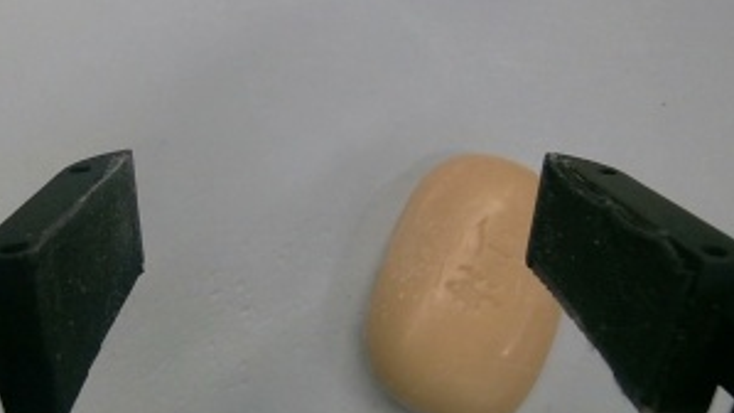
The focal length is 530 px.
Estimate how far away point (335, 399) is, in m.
0.174
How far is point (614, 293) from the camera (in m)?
0.082
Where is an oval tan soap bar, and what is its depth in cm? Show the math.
Location: (462, 313)
Endpoints: (383, 260), (558, 319)
Size in pixels = √((558 − 383)² + (319 − 260)²) = 185 px
Real size ≈ 5.6 cm
Distance from the camera = focal length × real size ÷ size in pixels = 530 × 5.6 ÷ 185 = 16.0 cm
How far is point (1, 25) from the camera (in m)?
0.236
